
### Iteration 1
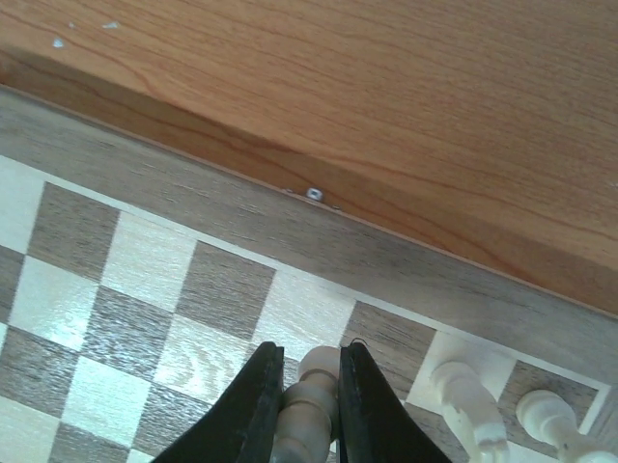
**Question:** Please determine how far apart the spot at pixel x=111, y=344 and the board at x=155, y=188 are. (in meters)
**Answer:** The distance of the spot at pixel x=111, y=344 from the board at x=155, y=188 is about 0.063 metres.

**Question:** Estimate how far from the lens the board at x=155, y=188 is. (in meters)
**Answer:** The range from the camera to the board at x=155, y=188 is 0.136 metres.


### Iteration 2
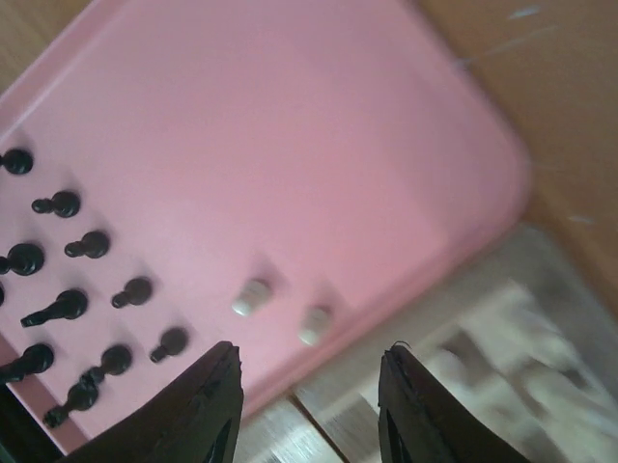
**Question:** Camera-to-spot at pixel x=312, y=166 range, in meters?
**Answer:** Along the camera's viewing axis, the spot at pixel x=312, y=166 is 0.201 metres out.

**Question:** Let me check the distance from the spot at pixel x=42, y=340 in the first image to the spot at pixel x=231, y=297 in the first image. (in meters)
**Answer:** A straight line from the spot at pixel x=42, y=340 in the first image to the spot at pixel x=231, y=297 in the first image would be 0.078 metres long.

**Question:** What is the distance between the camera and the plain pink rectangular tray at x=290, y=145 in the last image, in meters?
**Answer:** Looking through the camera, the plain pink rectangular tray at x=290, y=145 in the last image is about 0.201 metres away.

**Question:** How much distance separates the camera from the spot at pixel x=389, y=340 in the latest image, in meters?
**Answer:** The spot at pixel x=389, y=340 in the latest image sits 0.184 metres from the camera.

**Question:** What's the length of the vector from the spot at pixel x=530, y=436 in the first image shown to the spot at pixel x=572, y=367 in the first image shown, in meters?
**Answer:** Taking depth into account, the spot at pixel x=530, y=436 in the first image shown and the spot at pixel x=572, y=367 in the first image shown are 0.030 metres apart.

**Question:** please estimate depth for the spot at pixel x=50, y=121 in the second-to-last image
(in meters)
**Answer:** From where the picture was taken, the spot at pixel x=50, y=121 in the second-to-last image is about 0.136 metres away.

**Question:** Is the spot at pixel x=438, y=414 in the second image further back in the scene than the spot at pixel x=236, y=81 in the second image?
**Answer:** No

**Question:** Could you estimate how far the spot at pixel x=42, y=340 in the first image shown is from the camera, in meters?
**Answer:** Relative to the camera, the spot at pixel x=42, y=340 in the first image shown sits at a depth of 0.146 metres.

